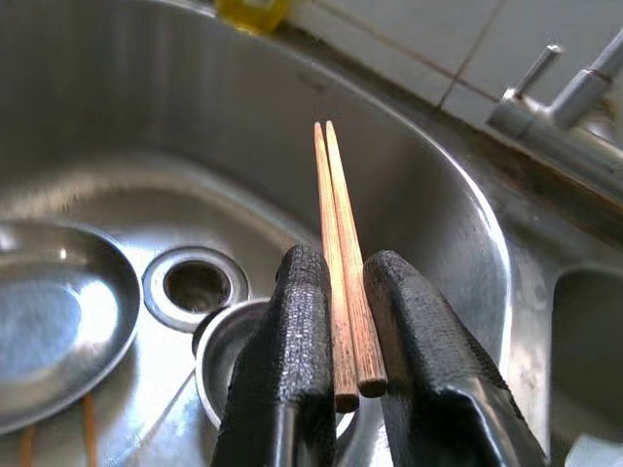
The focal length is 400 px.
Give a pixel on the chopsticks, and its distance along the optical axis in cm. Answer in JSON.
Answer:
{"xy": [342, 292], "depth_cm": 10.0}

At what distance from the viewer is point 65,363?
318 millimetres

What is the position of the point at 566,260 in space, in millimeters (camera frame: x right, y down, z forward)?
(187, 23, 290)

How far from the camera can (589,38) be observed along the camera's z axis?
316mm

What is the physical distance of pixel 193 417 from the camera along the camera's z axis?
0.330 m

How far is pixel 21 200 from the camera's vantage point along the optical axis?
393 millimetres

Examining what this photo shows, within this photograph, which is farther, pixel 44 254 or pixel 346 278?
pixel 44 254

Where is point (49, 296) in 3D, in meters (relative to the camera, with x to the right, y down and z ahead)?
(-0.235, 0.060, 0.351)

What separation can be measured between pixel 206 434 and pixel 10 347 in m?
0.172

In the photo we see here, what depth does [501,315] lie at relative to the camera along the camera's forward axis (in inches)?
9.14

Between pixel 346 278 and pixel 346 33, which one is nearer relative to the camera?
pixel 346 278

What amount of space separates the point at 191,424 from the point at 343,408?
303 mm

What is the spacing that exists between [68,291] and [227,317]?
0.486ft

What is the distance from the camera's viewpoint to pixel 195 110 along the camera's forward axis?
43.9cm

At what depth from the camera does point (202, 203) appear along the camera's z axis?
475 millimetres

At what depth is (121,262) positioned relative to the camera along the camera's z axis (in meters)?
0.368

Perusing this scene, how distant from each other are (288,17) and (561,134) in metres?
0.296

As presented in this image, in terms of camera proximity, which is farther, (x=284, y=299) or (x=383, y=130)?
(x=383, y=130)
